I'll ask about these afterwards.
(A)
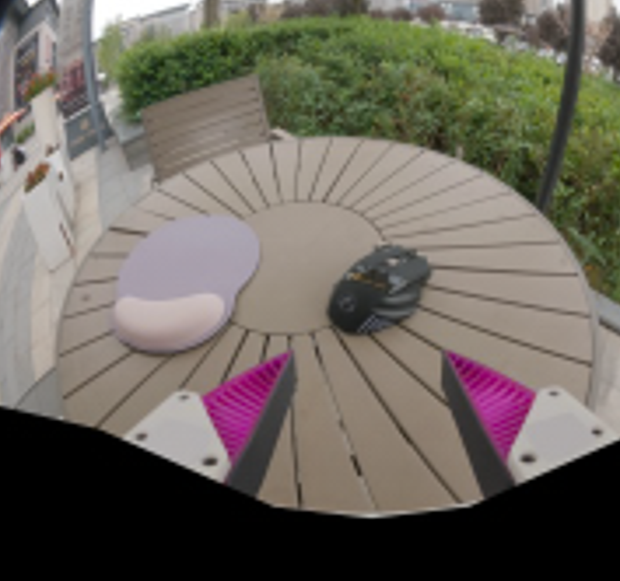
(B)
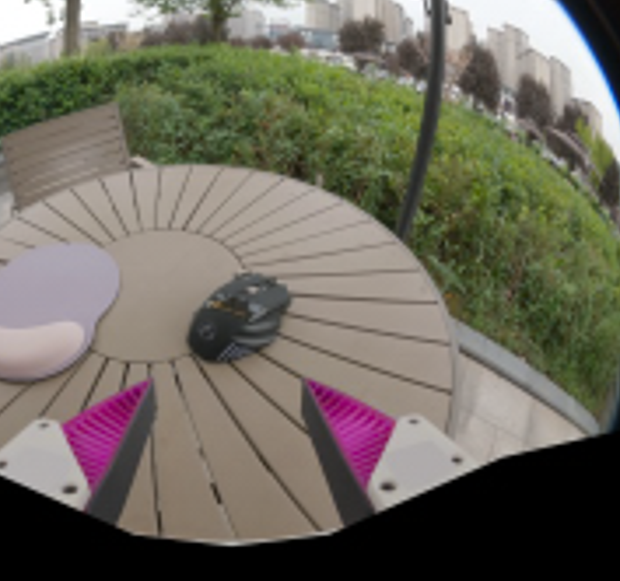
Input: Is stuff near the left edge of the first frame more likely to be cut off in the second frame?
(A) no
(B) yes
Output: (B) yes
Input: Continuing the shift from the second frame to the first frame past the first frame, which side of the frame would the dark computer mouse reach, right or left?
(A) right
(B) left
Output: (A) right
